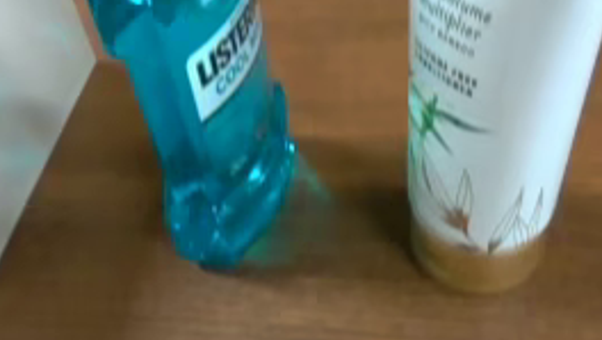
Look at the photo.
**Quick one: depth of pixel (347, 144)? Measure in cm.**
31.8 cm.

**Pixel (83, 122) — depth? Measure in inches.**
13.7 in.

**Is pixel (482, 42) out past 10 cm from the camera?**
Yes.

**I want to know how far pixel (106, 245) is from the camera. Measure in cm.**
29.5 cm.

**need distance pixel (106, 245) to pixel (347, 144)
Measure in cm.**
10.8 cm.

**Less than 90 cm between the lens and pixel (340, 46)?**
Yes.

